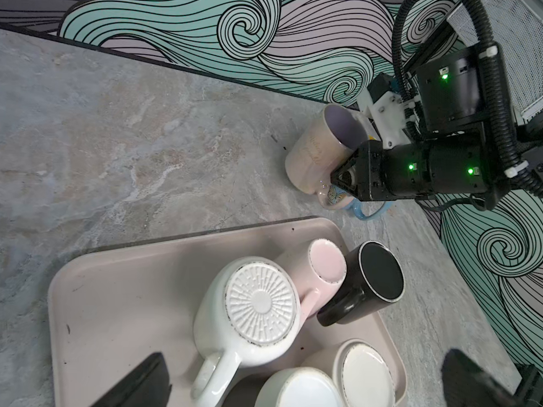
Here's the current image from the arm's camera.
In which horizontal direction must the tray at pixel (123, 296) be translated to be centred in the frame?
right
Is the gripper on the left-hand side of the pink mug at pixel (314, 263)? (yes/no)
yes
Is 9 in of forward travel too little to carry the fingertips to the point where they line up with the tray at pixel (123, 296)? (yes/no)
no
